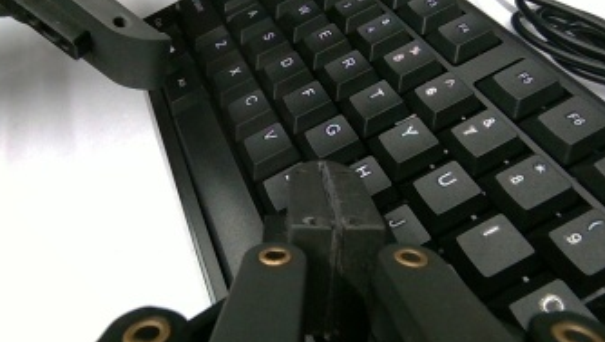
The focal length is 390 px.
From the viewpoint of this photo, the spot at pixel column 424, row 64 is one hundred thirty-four millimetres away.
Relative to the camera, the spot at pixel column 236, row 87 is deeper than the spot at pixel column 348, row 190 by sixty-six millimetres.
The depth of the spot at pixel column 379, row 295 is sixty-seven millimetres.
The z-distance from the camera to the spot at pixel column 182, row 183 is one hundred thirty-six millimetres.
Checking the spot at pixel column 325, row 185 against the spot at pixel column 424, row 270, the farther from the camera turns out to be the spot at pixel column 325, row 185.
